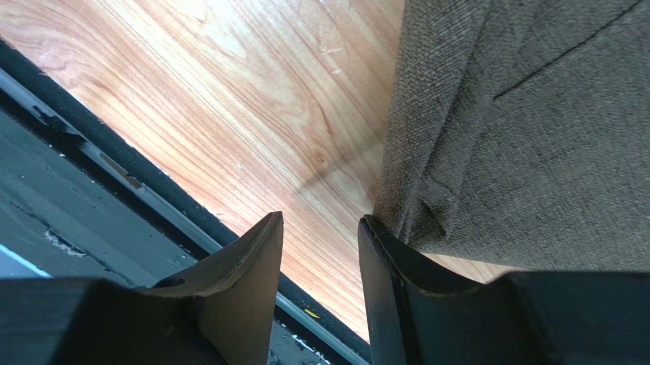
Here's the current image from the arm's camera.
Q: Estimate the camera's range to the point at (426,134). Report lengths in meters. A rough figure will do.
A: About 0.12 m.
Q: what depth is the point at (313,107) at
Report lengths in meters. A rough figure will do.
A: About 0.14 m.
Q: checking depth order, the point at (148,30) or the point at (41,263) nearer the camera?
A: The point at (148,30).
Q: The point at (523,249) vs the point at (88,178): is the first one farther from the camera? Write 1 for yes and 0 for no.
A: 0
Q: Looking at this photo, what's the depth of the point at (103,196)? Report lengths in meters. A rough figure will do.
A: About 0.19 m.
